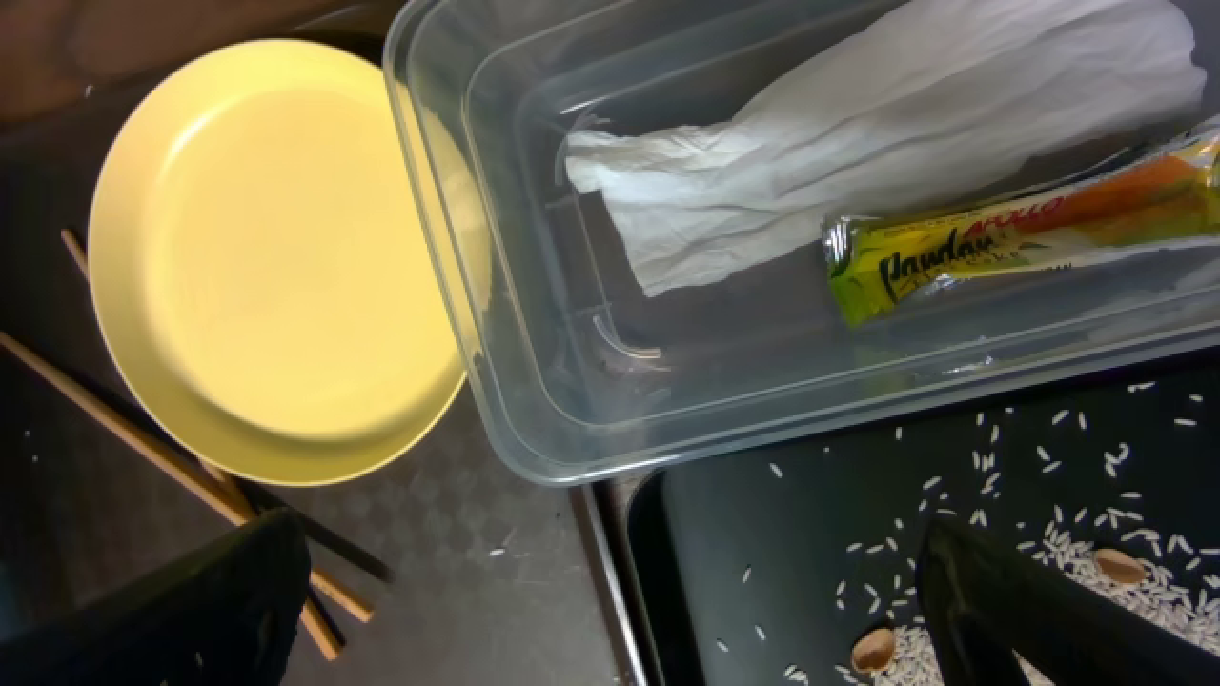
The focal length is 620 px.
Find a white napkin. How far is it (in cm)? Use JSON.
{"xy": [860, 132], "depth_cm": 21.6}
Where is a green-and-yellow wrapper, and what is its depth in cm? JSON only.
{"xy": [1032, 227], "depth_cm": 20.7}
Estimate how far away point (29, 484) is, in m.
0.314
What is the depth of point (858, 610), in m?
0.255
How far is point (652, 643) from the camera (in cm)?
26.8
